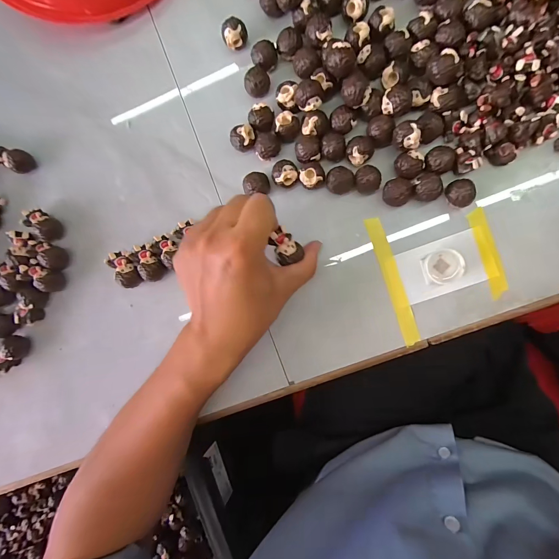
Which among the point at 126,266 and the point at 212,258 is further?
the point at 126,266

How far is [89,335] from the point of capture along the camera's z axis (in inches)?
13.16

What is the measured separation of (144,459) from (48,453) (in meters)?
0.193

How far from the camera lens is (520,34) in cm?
27.1

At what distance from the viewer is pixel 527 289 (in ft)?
0.940

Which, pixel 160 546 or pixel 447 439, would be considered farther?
pixel 160 546

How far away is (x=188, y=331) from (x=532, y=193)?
329 mm

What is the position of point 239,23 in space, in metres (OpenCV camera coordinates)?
(-0.039, -0.248, 0.304)

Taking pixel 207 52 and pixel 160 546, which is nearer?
pixel 207 52

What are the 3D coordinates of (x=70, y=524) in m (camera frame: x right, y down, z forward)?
(-0.176, 0.206, 0.264)

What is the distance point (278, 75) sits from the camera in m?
0.318

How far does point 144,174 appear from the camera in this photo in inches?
13.36

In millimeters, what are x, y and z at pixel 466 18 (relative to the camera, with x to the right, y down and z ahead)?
(166, -231, 279)

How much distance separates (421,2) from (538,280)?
0.907 ft

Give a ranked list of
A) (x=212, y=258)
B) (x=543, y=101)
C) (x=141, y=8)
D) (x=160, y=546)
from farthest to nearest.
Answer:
(x=160, y=546)
(x=141, y=8)
(x=543, y=101)
(x=212, y=258)

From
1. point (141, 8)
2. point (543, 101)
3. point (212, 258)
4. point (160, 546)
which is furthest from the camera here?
point (160, 546)

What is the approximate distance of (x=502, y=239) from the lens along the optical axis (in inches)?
11.44

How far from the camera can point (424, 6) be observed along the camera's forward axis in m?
0.295

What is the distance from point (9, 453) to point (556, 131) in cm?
65.5

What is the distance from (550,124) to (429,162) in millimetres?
103

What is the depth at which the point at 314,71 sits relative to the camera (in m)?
0.295

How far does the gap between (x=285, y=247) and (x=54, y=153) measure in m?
0.288

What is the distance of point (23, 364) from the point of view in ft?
1.161
